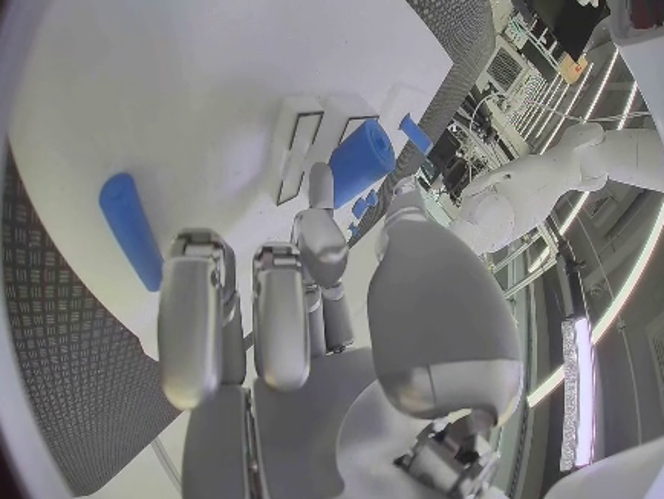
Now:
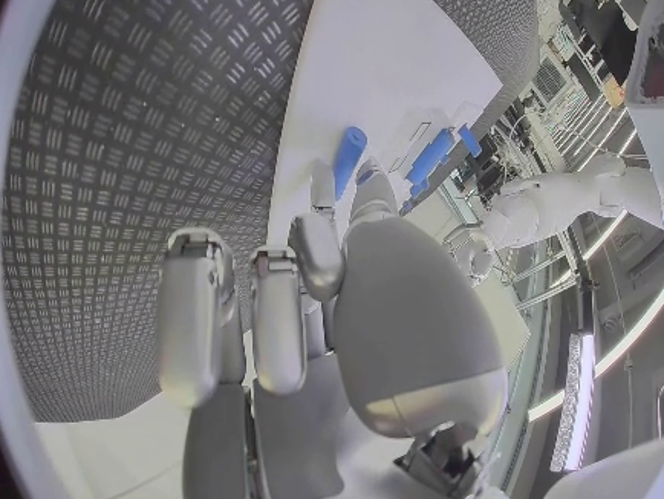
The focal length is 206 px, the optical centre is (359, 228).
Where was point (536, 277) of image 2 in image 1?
[514, 264]
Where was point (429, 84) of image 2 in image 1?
[312, 54]
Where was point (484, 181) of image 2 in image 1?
[451, 179]
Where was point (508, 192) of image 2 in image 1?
[475, 188]
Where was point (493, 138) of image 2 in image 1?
[455, 134]
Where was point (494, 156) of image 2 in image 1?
[458, 153]
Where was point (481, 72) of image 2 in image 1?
[415, 38]
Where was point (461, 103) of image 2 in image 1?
[393, 85]
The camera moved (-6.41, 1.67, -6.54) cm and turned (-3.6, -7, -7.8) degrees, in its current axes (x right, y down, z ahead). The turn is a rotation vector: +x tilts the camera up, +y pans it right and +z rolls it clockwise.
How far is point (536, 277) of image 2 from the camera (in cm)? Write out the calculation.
In image 1: (514, 264)
Lens distortion: too large to triangulate
Estimated depth ≈ 210.7 cm
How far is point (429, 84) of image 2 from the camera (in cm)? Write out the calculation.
In image 1: (312, 54)
Lens distortion: too large to triangulate
Estimated depth ≈ 15.7 cm
